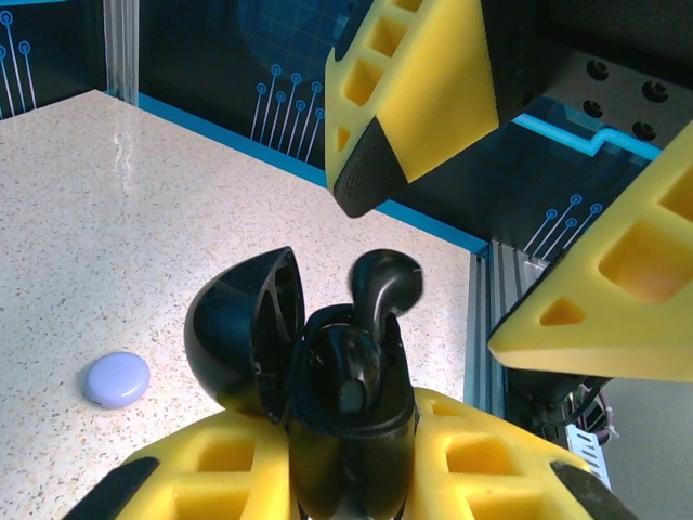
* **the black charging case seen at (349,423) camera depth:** 6 centimetres
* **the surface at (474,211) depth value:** 74 centimetres
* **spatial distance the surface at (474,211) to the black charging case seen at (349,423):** 72 centimetres
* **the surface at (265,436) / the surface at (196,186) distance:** 59 centimetres
